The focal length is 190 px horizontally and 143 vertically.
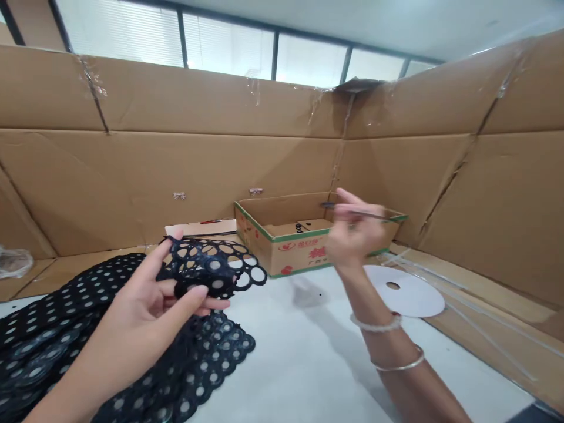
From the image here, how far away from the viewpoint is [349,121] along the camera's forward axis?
65.3cm

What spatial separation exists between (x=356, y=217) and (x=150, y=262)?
0.754 feet

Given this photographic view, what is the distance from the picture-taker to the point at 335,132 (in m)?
0.67

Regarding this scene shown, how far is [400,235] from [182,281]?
0.62 meters

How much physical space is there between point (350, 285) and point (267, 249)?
0.22 metres

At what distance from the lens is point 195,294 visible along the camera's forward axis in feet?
0.50

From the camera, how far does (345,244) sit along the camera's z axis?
255 mm

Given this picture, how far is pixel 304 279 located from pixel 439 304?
0.904 feet

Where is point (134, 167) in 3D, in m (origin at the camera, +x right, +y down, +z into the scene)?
(-0.388, -0.153, 0.438)

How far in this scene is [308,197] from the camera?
76.7cm

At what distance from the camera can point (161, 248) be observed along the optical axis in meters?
0.16

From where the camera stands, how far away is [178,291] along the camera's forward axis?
15.4cm

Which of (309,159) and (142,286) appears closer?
(142,286)

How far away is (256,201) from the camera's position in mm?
662

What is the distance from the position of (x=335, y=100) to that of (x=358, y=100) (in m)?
0.07

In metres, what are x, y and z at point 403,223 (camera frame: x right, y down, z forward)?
(0.330, 0.043, 0.590)

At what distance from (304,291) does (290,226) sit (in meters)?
0.34

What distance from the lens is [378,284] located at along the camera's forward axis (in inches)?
20.01

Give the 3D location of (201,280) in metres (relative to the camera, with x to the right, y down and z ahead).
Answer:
(-0.074, 0.085, 0.165)
